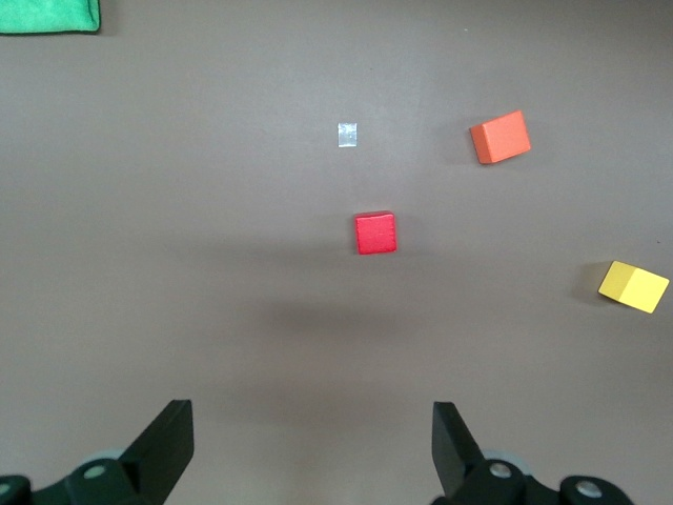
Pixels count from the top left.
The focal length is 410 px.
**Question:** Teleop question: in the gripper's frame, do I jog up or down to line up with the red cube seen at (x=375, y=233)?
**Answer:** up

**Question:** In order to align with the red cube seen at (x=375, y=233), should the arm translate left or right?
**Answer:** right

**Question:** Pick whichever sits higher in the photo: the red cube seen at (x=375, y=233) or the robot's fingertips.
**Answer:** the red cube seen at (x=375, y=233)

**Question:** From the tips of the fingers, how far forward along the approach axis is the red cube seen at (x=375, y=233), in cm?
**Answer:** 36.2 cm

